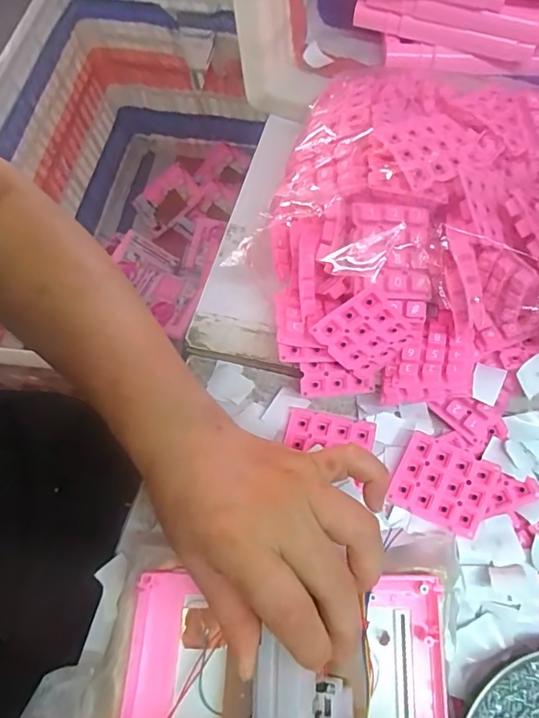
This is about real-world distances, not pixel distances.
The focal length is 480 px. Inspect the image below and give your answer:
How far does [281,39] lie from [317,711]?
19.19 inches

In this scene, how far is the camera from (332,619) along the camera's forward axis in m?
0.21

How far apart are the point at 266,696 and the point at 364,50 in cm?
51.1

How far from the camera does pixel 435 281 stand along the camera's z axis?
0.29m

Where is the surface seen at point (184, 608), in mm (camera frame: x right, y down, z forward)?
(-45, 139, 274)

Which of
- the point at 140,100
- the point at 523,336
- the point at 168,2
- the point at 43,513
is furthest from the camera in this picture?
the point at 140,100

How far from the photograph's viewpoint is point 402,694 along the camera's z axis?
24.7 centimetres

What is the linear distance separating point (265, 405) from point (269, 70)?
0.29 metres

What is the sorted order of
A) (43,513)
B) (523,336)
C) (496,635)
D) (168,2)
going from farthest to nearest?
(168,2), (43,513), (523,336), (496,635)

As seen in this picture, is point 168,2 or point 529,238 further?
point 168,2

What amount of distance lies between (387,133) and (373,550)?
0.800ft

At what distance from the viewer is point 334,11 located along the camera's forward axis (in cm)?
44.7

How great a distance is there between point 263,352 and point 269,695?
0.20 meters

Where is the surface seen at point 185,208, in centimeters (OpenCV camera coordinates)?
(-19.8, -37.6, 125.5)

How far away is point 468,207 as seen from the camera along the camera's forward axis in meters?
0.28

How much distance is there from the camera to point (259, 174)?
42.6 cm

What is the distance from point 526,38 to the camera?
39.4cm

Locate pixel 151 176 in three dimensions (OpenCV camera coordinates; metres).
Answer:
(-0.283, -0.457, 1.267)

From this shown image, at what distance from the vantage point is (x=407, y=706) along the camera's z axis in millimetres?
244

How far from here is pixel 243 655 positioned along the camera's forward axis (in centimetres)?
23.0

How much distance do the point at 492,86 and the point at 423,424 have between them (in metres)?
0.25

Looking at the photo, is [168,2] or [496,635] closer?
[496,635]
